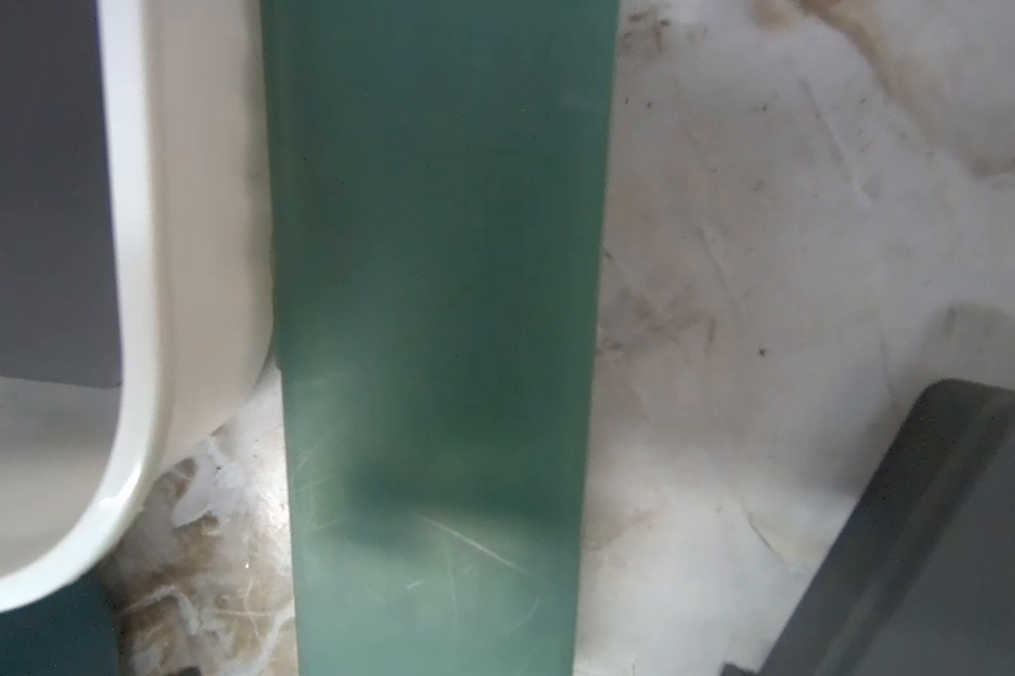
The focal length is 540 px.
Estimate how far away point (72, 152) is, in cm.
11.1
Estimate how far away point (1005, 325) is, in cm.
12.4
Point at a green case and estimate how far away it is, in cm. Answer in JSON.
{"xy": [438, 30], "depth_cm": 10.0}
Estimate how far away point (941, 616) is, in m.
0.114
